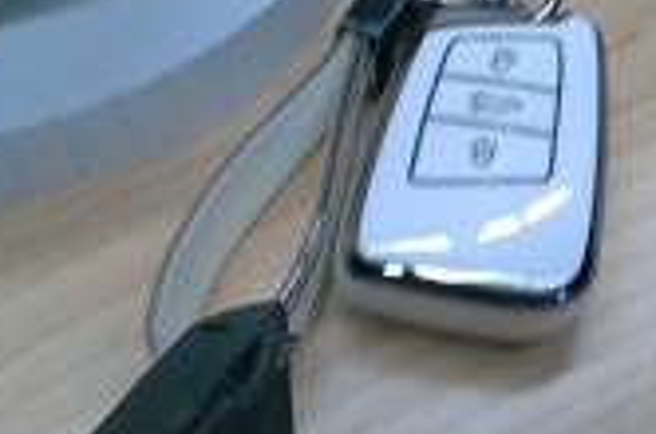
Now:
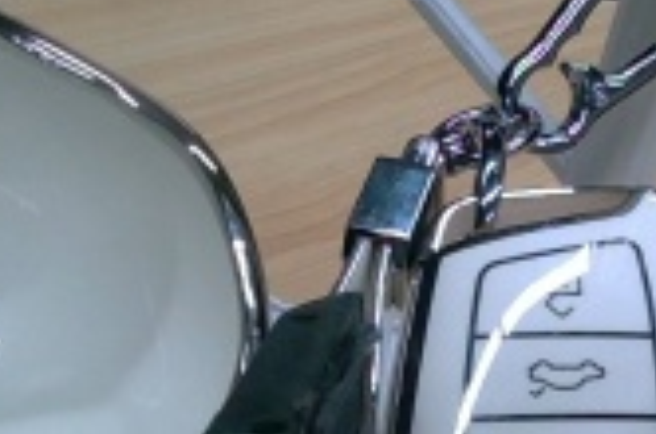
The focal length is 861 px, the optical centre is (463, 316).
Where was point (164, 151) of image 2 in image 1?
out of view
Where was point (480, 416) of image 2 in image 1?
moved
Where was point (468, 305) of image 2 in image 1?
moved
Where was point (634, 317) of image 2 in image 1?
moved
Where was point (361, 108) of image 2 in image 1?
out of view
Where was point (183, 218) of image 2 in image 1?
out of view
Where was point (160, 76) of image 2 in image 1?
out of view
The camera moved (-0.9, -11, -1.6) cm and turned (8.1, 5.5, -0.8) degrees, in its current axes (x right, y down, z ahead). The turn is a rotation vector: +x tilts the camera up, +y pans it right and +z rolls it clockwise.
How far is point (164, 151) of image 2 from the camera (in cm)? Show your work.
In image 1: out of view, so can't triangulate
Depth ≈ 17.3 cm
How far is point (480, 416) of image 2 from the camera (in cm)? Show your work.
In image 1: it moved, so can't triangulate
Depth ≈ 9.3 cm
